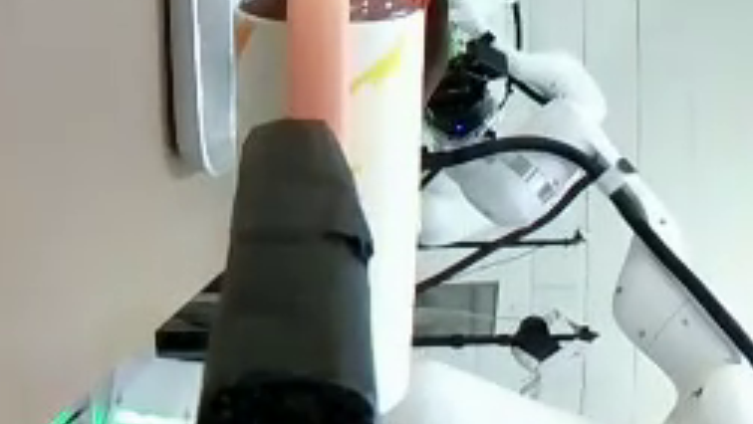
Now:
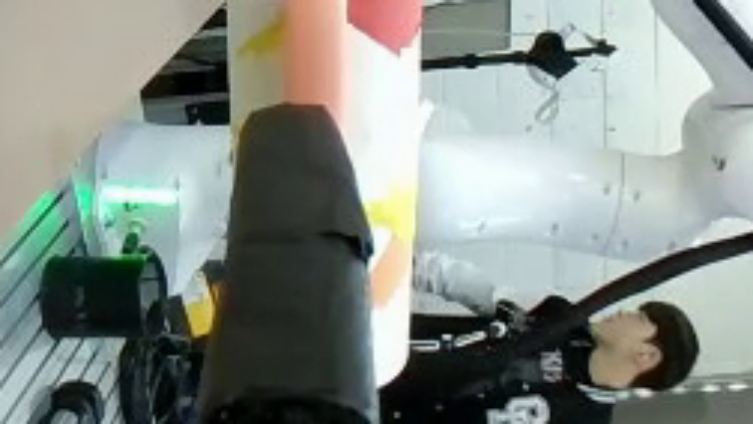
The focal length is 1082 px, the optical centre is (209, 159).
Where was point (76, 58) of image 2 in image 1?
[128, 273]
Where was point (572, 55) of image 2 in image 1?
[555, 339]
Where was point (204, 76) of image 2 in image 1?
[198, 337]
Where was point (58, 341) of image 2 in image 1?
out of view
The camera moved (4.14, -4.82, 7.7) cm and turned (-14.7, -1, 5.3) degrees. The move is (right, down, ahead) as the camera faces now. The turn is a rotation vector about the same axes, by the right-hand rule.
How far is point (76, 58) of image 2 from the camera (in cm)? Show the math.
Match in image 1: (128, 273)
Lens distortion: small
With the camera's turn undone = (128, 273) rotated by (14.7, 1, -5.3) degrees = (145, 0)
Disparity in x = 145 - 76 = 69 px
Pixels from centre = 145 - 209 = -64 px
Depth = (focal length * move right - pixels from centre * move ahead) / disparity = (1082 * 4.14 - (-64) * 7.7) / 69 = (4479.48 - (-492.8)) / 69 = 4972.28 / 69 = 72.1 cm
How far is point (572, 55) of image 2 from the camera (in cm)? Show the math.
Match in image 1: (555, 339)
Lens distortion: too large to triangulate
Depth ~ 263.2 cm
